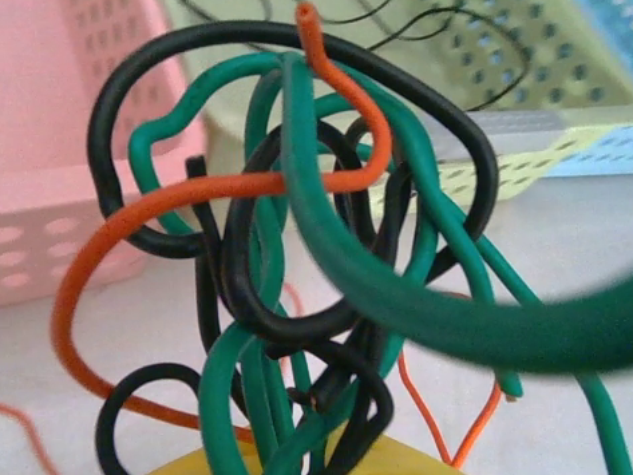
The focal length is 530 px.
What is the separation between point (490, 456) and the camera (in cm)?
21.8

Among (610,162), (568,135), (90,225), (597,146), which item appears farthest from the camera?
(610,162)

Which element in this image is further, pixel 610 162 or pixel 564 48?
pixel 610 162

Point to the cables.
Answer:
(305, 269)

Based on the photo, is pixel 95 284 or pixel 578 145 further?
pixel 578 145

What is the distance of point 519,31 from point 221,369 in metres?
0.297

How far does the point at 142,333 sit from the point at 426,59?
0.251 meters

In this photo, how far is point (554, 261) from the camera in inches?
11.60

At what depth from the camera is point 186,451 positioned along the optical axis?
17.6 cm

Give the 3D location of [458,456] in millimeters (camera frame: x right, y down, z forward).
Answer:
(57, 88, 210)

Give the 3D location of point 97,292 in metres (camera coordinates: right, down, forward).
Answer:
(-0.082, 0.021, 0.193)

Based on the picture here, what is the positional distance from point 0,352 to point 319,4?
26.8 centimetres

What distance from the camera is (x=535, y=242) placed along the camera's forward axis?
0.297 m

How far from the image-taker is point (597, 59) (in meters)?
0.259

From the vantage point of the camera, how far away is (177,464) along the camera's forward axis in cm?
7.4

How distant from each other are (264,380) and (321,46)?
43 mm

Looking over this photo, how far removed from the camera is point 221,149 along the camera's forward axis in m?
0.155

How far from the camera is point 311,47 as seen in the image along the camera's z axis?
6.2 cm
